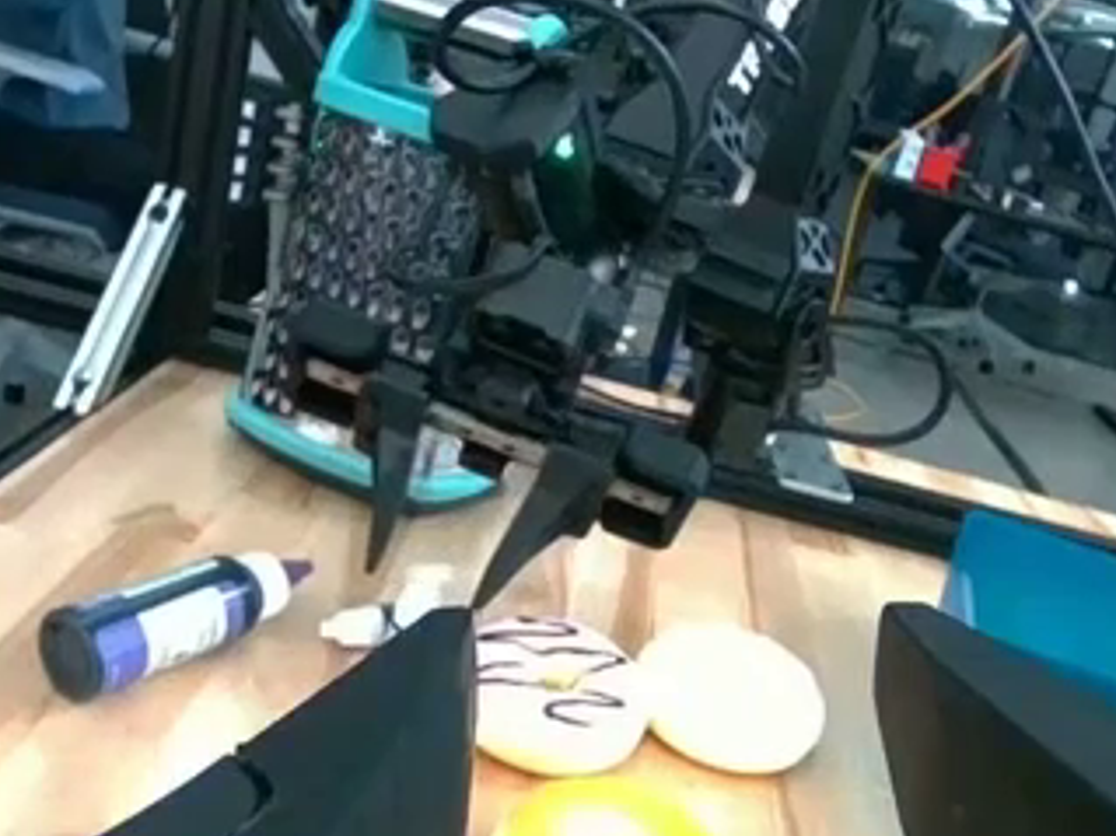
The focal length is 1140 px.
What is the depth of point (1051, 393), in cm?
462.9
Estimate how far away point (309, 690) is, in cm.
44.7
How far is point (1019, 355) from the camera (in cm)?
477.1
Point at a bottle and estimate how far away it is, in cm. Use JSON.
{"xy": [155, 624], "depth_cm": 41.2}
